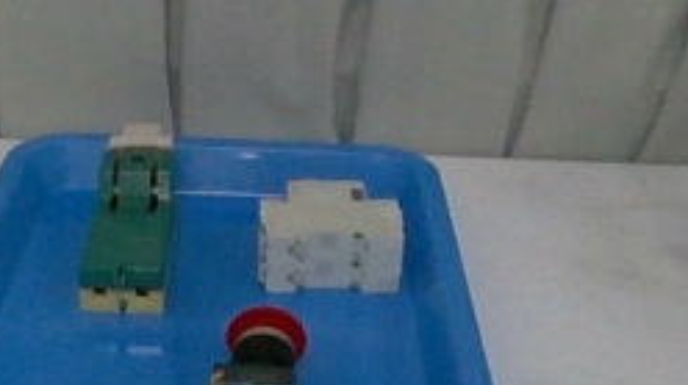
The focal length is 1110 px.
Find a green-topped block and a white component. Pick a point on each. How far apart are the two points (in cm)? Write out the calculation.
Green-topped block: at (126, 222), depth ≈ 60.1 cm
White component: at (331, 242), depth ≈ 59.3 cm
Gap across the image ≈ 11.1 cm
Depth gap = 60.1 - 59.3 = 0.8 cm
Total distance = √(gap across the image² + depth gap²) = √(11.1² + 0.8²) = 11.1 cm
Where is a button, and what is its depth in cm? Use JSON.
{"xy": [259, 383], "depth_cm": 47.6}
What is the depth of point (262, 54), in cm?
70.4
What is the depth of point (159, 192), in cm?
61.7
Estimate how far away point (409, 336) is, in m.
0.575
